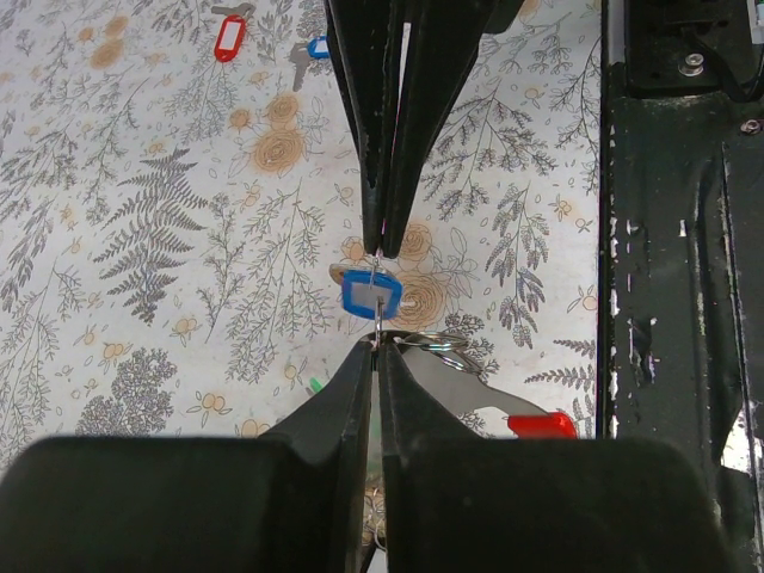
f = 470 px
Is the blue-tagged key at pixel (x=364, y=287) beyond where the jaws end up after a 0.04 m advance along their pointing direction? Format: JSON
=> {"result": false}
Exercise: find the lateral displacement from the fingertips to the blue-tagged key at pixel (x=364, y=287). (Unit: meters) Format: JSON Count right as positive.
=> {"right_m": -0.003}
